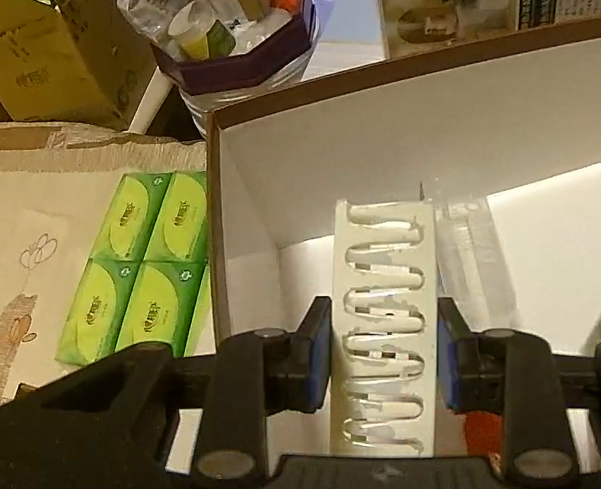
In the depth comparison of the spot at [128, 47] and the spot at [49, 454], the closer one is the spot at [49, 454].
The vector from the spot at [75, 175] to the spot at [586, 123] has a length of 81.8cm.
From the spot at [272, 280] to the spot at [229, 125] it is 8.8cm.
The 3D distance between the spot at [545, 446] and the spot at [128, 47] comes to 105.0cm.
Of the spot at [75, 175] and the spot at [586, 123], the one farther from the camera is the spot at [75, 175].
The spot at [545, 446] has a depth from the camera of 6.4cm.
